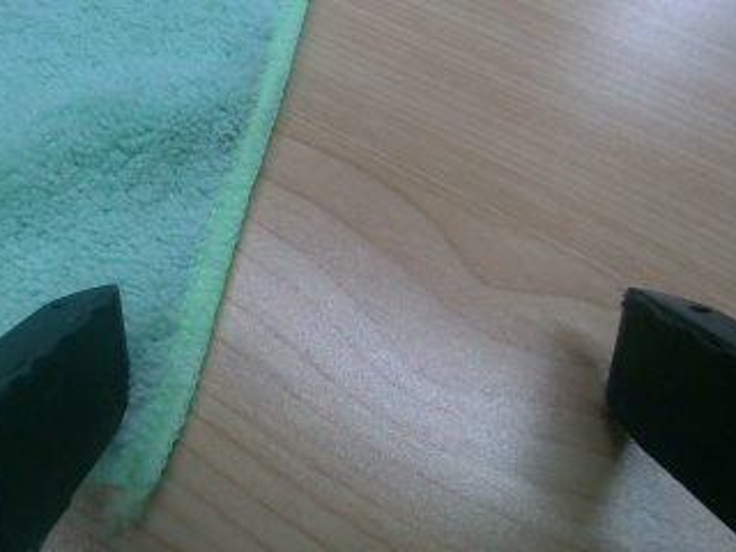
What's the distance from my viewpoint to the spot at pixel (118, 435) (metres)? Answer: 0.089 m
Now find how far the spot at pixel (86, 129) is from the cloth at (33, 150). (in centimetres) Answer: 1.2 cm
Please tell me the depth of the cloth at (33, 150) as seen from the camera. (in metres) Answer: 0.097 m
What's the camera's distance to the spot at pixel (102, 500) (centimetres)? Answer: 8.6 cm
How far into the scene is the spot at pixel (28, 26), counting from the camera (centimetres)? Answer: 11.8 cm
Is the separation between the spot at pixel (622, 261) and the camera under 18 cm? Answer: Yes
